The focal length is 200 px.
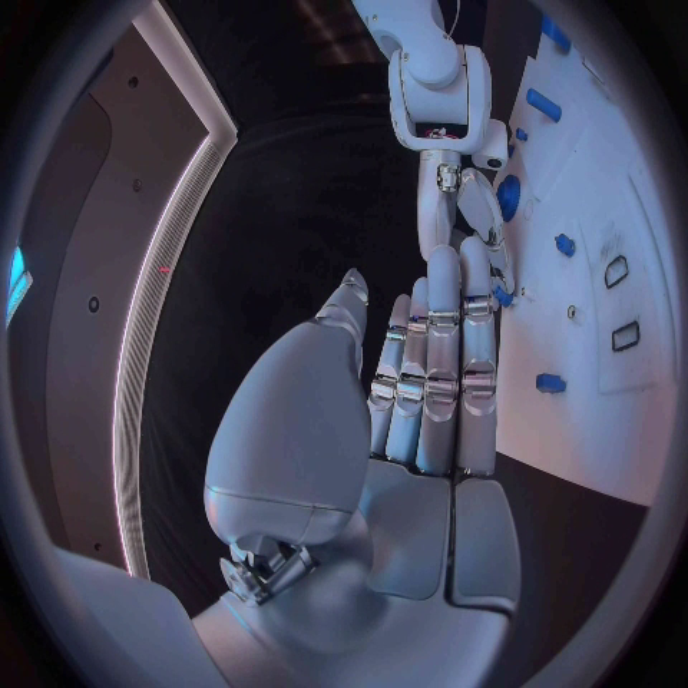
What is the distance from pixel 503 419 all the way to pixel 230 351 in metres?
0.80

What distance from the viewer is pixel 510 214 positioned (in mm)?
210

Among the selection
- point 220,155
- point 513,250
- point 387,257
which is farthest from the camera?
point 220,155

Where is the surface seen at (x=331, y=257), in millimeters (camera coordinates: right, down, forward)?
(-57, -244, 655)

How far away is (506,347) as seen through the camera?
0.21 metres

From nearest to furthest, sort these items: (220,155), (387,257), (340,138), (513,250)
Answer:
(513,250)
(387,257)
(340,138)
(220,155)

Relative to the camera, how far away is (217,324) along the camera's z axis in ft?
2.29

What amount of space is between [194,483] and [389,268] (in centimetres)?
105.4

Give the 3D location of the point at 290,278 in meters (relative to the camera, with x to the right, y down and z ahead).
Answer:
(-0.208, -0.190, 0.670)

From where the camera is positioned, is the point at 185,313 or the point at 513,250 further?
the point at 185,313

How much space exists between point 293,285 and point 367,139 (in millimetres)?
676

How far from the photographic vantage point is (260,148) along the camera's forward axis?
2.877 ft

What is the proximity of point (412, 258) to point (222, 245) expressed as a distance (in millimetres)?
834

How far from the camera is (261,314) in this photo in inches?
26.26

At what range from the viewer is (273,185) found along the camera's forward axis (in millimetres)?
776

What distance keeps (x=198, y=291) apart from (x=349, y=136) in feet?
3.08

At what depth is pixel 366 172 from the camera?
692 millimetres

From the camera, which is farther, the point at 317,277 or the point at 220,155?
the point at 220,155

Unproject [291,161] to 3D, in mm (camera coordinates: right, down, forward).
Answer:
(-282, -735, 788)

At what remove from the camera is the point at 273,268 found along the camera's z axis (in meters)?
0.69

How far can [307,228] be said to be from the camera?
0.69 metres

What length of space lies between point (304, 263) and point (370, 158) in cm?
48.9

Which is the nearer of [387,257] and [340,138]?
[387,257]
